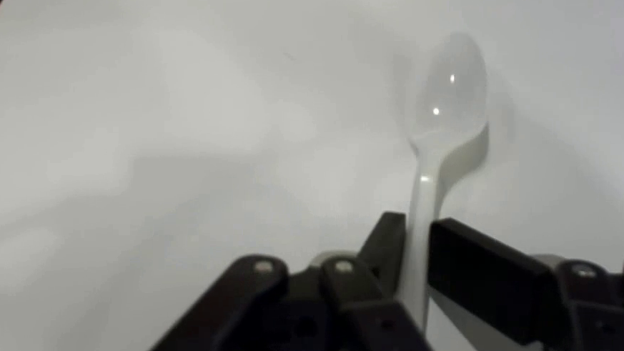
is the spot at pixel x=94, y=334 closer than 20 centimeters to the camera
yep
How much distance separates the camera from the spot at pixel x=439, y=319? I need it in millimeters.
160
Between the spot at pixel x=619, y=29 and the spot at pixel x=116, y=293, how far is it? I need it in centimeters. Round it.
22
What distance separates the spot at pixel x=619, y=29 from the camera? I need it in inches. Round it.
8
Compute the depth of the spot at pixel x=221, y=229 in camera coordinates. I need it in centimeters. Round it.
19
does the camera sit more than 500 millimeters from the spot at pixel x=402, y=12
nope
